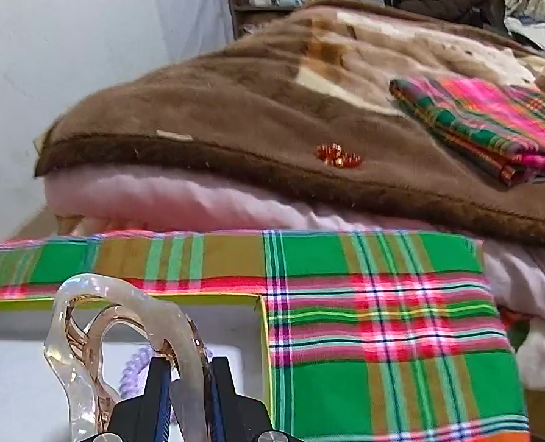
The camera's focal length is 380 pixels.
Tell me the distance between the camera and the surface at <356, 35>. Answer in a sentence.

From the viewpoint of this photo, the surface at <356, 35> is 84 centimetres away.

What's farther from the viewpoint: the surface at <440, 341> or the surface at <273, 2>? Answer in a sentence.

Ranking the surface at <440, 341> and the surface at <273, 2> by depth, the farther comes out as the surface at <273, 2>.

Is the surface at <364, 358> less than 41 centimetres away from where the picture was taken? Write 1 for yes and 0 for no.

1

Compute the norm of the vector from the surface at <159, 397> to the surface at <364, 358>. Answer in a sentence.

The estimated distance from the surface at <364, 358> to the surface at <159, 397> is 15 centimetres.

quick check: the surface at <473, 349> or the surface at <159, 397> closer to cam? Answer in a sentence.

Looking at the surface at <473, 349> and the surface at <159, 397>, the camera sits closer to the surface at <159, 397>.

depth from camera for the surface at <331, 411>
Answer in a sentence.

The photo places the surface at <331, 411> at a depth of 18 centimetres.

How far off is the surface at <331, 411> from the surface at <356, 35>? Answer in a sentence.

The actual distance between the surface at <356, 35> and the surface at <331, 411> is close to 89 centimetres.

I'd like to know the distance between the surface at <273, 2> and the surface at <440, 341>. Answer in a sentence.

The surface at <440, 341> lies at a distance from the surface at <273, 2> of about 220 centimetres.

